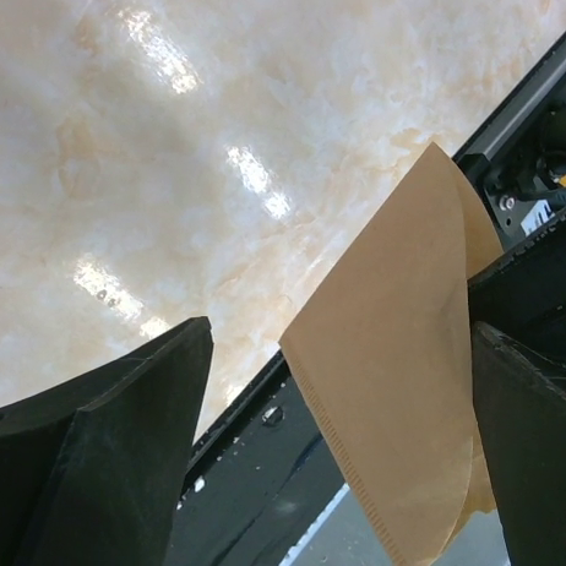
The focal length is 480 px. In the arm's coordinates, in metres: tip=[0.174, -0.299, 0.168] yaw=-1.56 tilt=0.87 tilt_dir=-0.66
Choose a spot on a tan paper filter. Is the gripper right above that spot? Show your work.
Tan paper filter: pixel (376, 348)
Spot straight below the gripper: (178, 256)
Offset right in the image ≈ 0.022 m
Offset up in the image ≈ -0.011 m
Image right, in the arm's axes = (cos(yaw), sin(yaw)) = (cos(-1.56), sin(-1.56)) = (0.011, -1.000)
Image up, in the arm's axes = (-sin(yaw), cos(yaw)) = (1.000, 0.011)
Move = offset right × image right + offset up × image up = 0.022 × (0.011, -1.000) + (-0.011) × (1.000, 0.011) = (-0.011, -0.022) m
Goal = tip + move = (0.174, -0.299) + (-0.011, -0.022) = (0.163, -0.321) m
Length of the move = √((-0.011)² + (-0.022)²) = 0.025 m
Lined up (within 0.02 m)? 0.025 ≥ 0.02, so no
